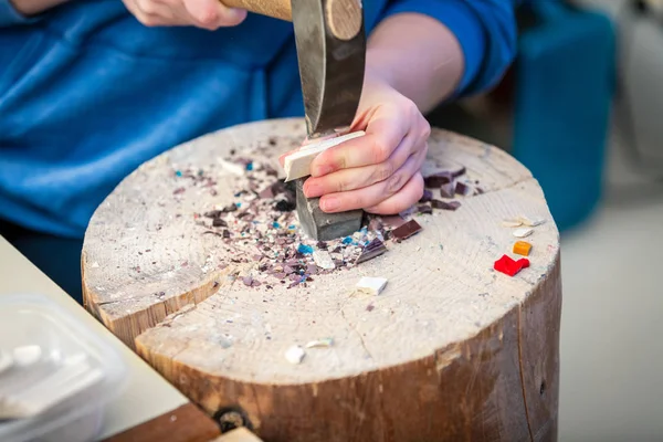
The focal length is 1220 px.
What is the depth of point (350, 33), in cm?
74.7
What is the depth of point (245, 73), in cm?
103.9
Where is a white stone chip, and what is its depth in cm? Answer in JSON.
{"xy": [309, 154], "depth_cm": 83.9}
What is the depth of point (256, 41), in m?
1.02
